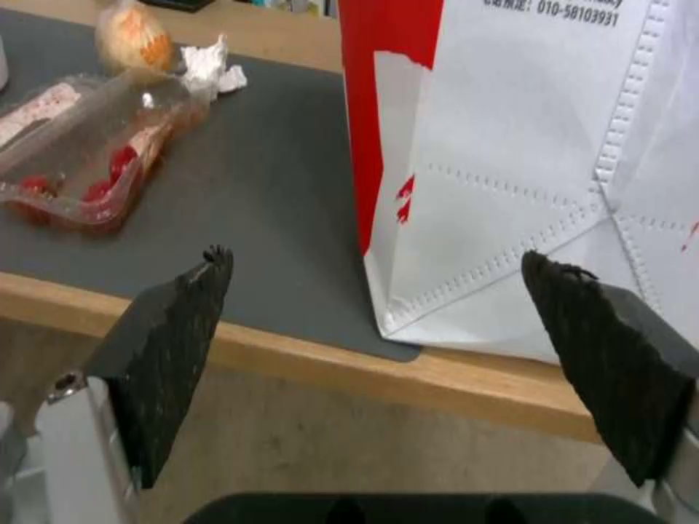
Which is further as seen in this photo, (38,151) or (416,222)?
(38,151)

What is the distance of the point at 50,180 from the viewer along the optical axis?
299 mm

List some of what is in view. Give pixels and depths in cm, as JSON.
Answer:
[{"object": "bag", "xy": [523, 167], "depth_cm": 17.8}]

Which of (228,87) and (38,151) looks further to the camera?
(228,87)

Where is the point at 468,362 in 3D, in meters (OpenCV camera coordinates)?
(0.077, 0.051, 0.234)

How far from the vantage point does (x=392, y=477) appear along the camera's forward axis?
3.118 feet

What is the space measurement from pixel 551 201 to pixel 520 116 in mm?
38

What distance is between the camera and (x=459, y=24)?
0.160 meters

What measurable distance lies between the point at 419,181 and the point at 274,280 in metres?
0.131

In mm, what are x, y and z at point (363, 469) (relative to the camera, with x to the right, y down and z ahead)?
(31, 424, 953)

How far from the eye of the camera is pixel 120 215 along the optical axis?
28.8 centimetres

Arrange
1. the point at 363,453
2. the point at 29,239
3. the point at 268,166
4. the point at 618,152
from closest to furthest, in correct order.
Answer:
1. the point at 618,152
2. the point at 29,239
3. the point at 268,166
4. the point at 363,453

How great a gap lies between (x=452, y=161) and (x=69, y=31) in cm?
62.7

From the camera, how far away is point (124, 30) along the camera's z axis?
0.413m

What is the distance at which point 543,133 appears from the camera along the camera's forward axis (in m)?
0.170

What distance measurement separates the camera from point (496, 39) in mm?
159

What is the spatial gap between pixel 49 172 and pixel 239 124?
0.187 meters

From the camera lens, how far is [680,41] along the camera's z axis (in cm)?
14.8
